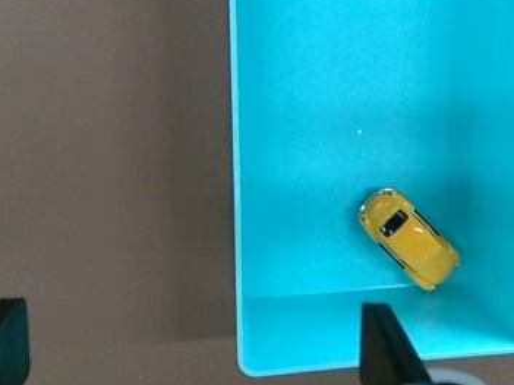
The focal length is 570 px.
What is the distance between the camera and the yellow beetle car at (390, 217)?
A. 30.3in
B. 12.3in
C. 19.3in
C
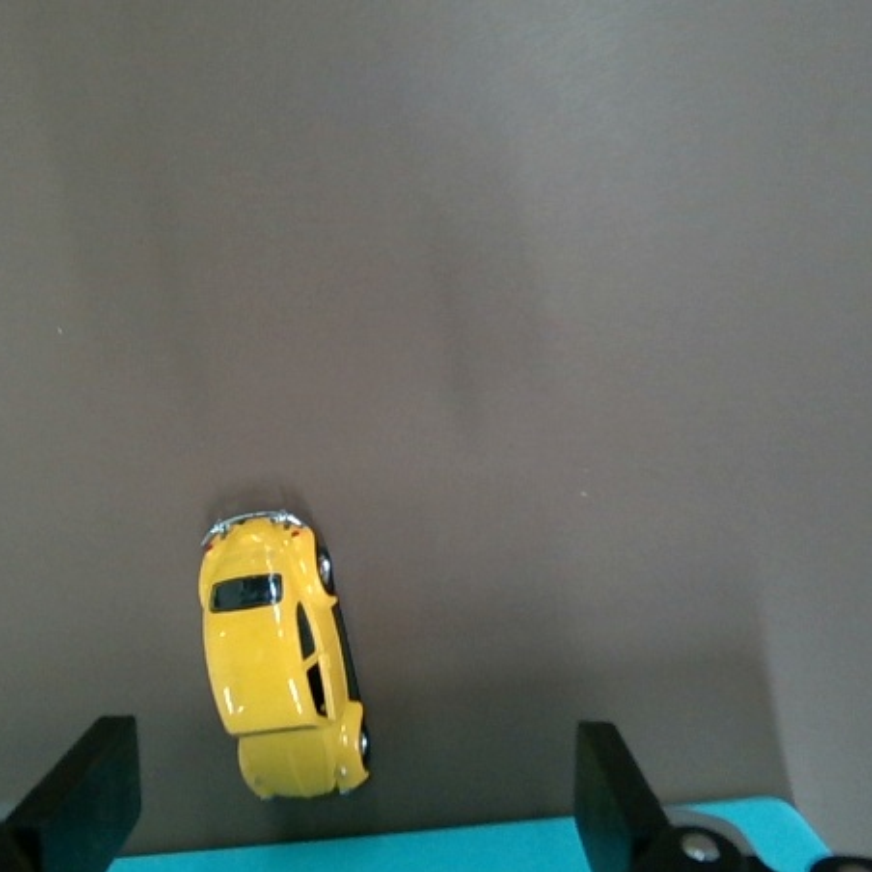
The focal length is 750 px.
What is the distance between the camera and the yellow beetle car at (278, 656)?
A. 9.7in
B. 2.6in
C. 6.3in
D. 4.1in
A
